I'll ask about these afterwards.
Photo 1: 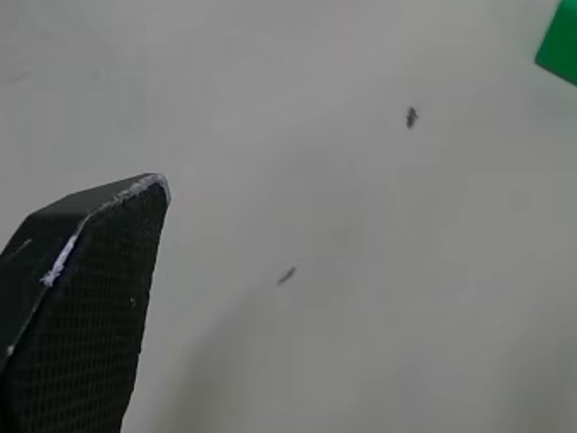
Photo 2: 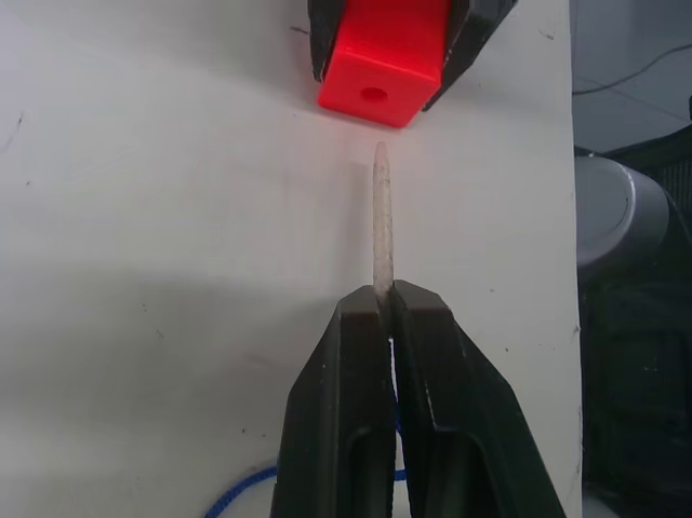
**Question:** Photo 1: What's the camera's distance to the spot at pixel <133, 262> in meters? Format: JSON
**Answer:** {"answer_m": 0.091}

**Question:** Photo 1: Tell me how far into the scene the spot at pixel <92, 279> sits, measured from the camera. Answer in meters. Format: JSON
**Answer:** {"answer_m": 0.077}

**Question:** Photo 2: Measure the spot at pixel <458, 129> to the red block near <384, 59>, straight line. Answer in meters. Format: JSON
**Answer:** {"answer_m": 0.042}

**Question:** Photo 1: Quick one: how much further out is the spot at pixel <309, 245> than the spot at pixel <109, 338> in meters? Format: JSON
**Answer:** {"answer_m": 0.089}

